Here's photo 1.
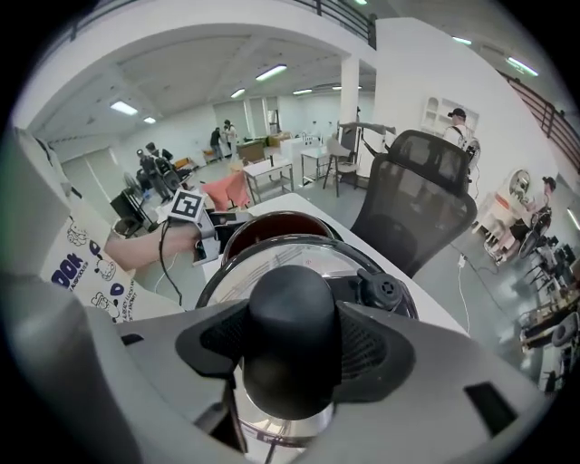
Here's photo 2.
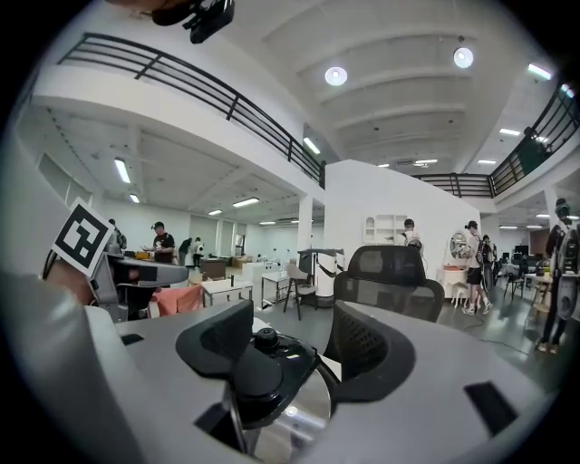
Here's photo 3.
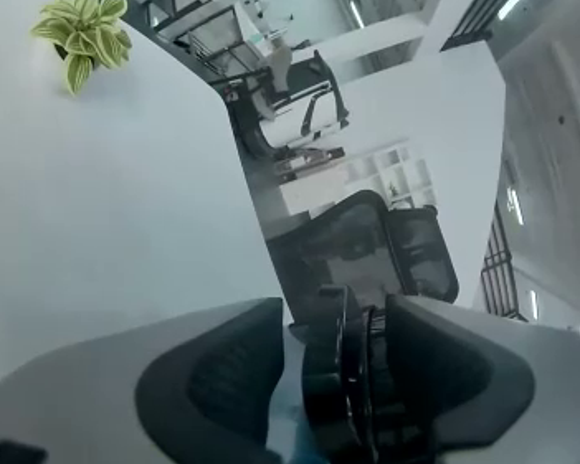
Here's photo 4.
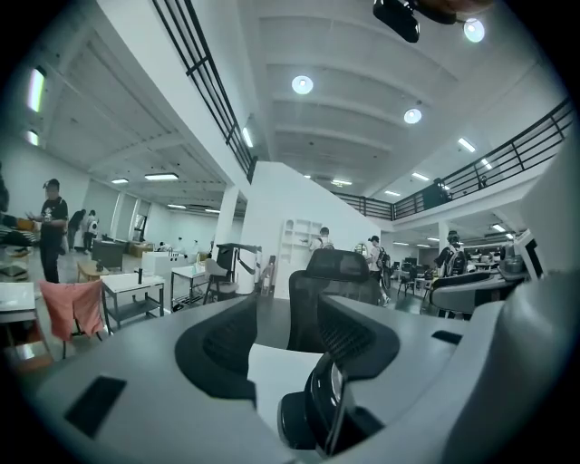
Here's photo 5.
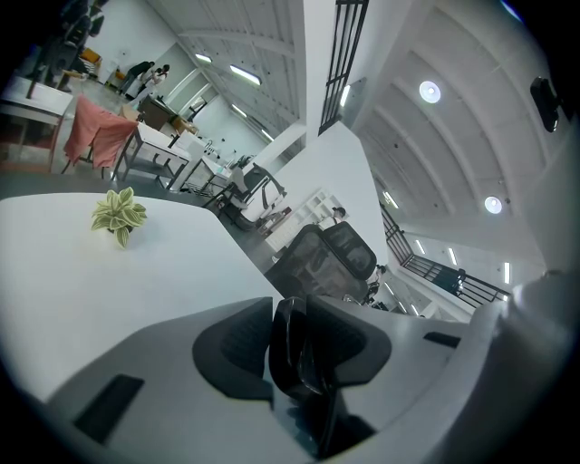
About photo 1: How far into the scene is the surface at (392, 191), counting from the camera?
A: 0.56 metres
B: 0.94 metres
A
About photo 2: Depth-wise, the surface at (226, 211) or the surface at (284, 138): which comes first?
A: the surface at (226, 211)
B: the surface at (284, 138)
B
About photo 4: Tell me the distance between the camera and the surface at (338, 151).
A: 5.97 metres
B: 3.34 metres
A
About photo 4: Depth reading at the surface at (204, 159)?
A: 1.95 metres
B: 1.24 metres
A
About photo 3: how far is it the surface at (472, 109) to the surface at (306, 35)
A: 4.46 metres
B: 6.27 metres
A
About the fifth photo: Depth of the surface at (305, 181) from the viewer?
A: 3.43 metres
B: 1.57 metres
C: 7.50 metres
A
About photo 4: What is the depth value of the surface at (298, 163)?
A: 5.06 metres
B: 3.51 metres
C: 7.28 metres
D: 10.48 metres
C
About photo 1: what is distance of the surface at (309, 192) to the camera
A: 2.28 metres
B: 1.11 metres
A
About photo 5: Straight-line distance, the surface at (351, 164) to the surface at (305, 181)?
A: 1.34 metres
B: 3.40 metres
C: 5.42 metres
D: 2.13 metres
A
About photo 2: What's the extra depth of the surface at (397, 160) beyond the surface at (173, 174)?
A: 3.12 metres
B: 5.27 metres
A
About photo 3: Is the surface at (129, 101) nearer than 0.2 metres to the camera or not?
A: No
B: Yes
A
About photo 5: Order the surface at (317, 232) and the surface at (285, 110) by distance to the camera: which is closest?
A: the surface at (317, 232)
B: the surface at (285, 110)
A
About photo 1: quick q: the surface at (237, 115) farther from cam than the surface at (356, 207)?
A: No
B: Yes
B
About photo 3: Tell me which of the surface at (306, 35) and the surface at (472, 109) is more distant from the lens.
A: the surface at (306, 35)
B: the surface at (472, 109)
A
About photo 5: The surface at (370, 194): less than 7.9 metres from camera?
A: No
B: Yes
B
